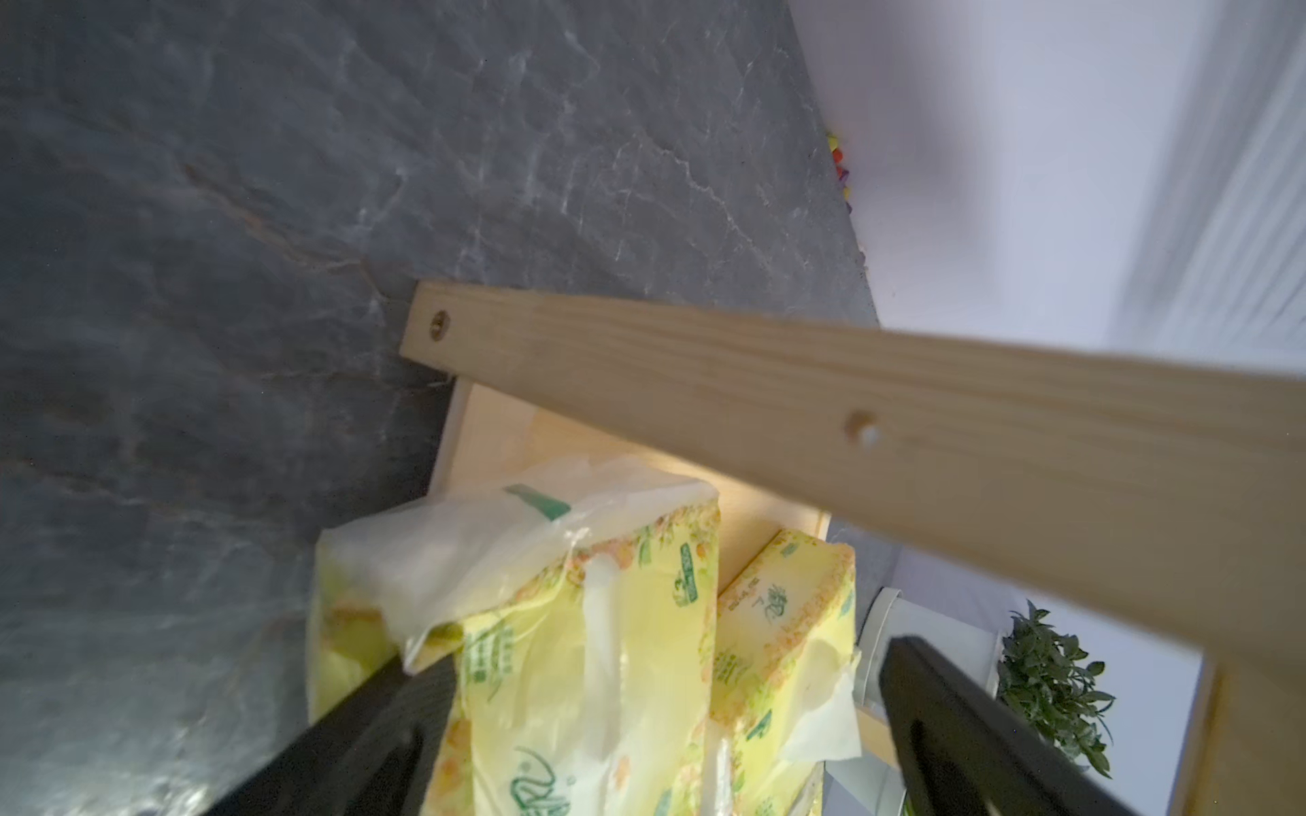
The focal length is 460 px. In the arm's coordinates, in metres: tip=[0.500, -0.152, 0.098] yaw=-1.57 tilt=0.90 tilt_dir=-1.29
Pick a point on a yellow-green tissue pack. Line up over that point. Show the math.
Yellow-green tissue pack: at (782, 667)
Going straight down, the gripper lands at: (466, 534)
Error right in the image ≈ 0.096 m
Error up in the image ≈ -0.077 m
Image right, in the arm's axes = (cos(yaw), sin(yaw)) = (cos(-1.57), sin(-1.57)) = (0.001, -1.000)
Image up, in the arm's axes = (-sin(yaw), cos(yaw)) = (1.000, 0.001)
Move = error right × image right + error up × image up = 0.096 × (0.001, -1.000) + (-0.077) × (1.000, 0.001) = (-0.077, -0.096) m
Goal = tip + move = (0.500, -0.152) + (-0.077, -0.096) = (0.423, -0.248) m
Distance to move = √((-0.077)² + (-0.096)²) = 0.123 m
Lined up already (within 0.02 m)? 0.123 ≥ 0.02, so no
